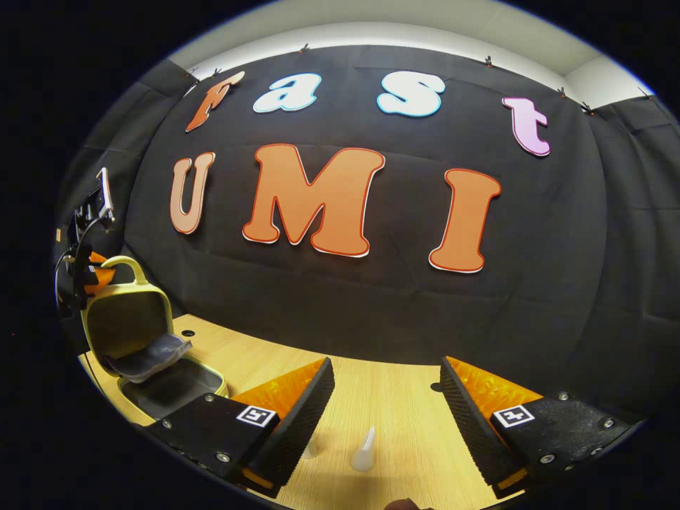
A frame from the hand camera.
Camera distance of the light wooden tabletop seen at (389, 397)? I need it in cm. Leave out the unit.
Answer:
45.1
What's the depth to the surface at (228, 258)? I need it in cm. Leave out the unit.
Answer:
61.5
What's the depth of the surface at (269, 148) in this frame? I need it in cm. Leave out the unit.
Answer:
55.0
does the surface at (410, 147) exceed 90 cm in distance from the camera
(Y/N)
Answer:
N
